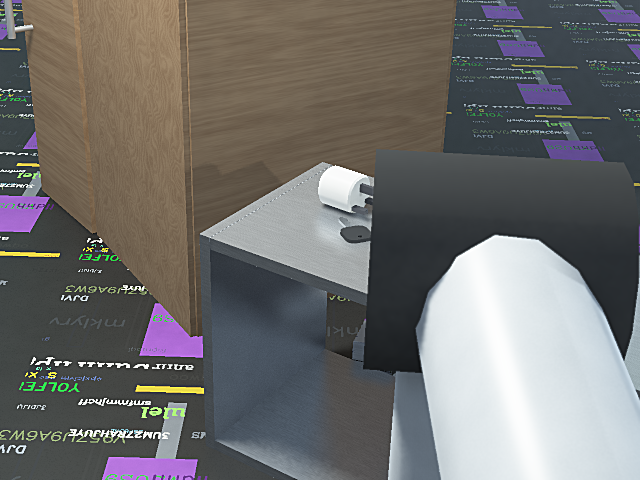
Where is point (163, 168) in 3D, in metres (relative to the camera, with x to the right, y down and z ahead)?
(-0.178, -0.081, 1.173)

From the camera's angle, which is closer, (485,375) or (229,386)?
(485,375)

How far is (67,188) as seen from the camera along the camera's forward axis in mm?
1472

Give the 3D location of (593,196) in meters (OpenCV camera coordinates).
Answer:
(0.121, -0.019, 0.457)

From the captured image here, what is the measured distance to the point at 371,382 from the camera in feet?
3.716

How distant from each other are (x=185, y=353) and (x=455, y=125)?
0.840 metres

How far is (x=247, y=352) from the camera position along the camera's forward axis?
1.043 m

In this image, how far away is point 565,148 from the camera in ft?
5.809

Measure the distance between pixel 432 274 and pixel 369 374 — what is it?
0.710m

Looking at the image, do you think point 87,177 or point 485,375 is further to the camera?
point 87,177

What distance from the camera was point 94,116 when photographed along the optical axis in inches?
52.65

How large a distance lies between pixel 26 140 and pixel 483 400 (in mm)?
1482

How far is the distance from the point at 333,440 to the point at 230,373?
12.5 cm

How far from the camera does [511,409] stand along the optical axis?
36.8cm

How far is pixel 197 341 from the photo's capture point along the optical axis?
1.215 m

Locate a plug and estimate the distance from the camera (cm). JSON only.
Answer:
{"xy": [345, 190], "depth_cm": 96.3}

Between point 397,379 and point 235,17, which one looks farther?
point 235,17

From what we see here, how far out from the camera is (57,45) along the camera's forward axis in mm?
1364
